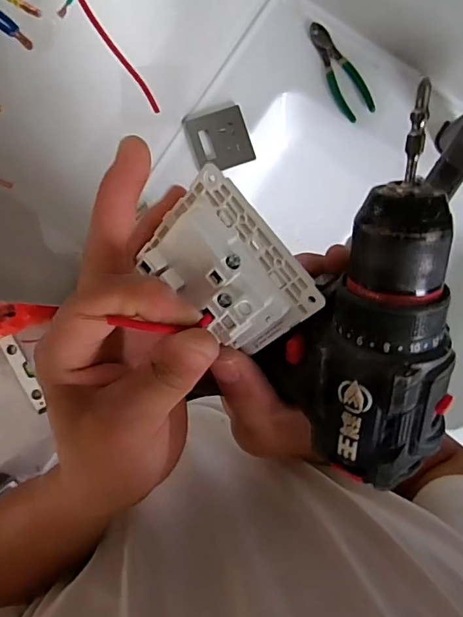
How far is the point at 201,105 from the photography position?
0.688 meters

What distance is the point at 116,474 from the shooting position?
8.56 inches

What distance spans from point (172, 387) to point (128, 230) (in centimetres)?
7.6

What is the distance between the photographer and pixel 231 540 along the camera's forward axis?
0.275 metres

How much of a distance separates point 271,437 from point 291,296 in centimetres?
8.9

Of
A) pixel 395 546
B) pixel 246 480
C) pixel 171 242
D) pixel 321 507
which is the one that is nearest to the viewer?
pixel 171 242

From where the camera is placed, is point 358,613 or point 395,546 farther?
point 395,546

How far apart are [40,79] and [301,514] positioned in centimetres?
56.3

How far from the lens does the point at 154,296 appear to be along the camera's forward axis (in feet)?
0.639

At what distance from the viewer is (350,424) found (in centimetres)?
21.1

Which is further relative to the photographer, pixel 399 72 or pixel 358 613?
pixel 399 72

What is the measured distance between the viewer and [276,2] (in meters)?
0.688

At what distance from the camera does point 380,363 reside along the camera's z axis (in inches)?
7.57

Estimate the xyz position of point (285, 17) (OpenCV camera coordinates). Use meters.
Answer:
(0.079, -0.428, 0.684)

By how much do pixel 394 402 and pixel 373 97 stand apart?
2.055 feet

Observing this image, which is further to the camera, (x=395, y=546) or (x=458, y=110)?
(x=458, y=110)

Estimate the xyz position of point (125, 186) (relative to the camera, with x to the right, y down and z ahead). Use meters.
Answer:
(-0.049, -0.056, 0.212)

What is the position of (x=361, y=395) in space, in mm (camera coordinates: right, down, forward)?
(56, 38, 202)

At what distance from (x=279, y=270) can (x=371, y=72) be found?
0.616 meters

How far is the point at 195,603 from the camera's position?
0.235 m

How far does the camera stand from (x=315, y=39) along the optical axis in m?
0.688

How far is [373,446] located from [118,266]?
0.144 m

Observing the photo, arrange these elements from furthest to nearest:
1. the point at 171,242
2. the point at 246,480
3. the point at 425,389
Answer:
1. the point at 246,480
2. the point at 171,242
3. the point at 425,389
